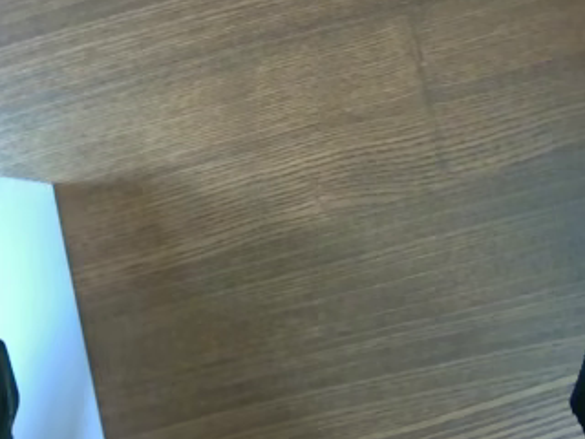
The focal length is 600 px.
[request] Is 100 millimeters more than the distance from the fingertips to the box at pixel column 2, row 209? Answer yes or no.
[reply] no
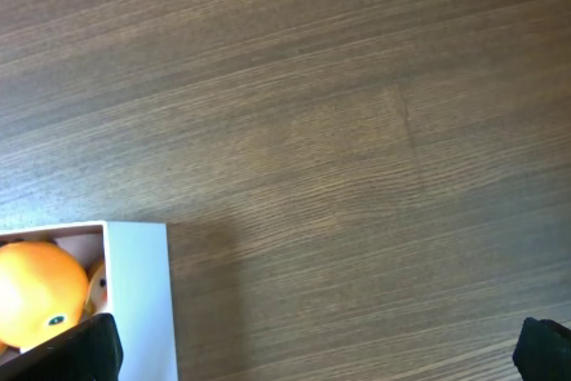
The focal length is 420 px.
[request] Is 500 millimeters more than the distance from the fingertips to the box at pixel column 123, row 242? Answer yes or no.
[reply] yes
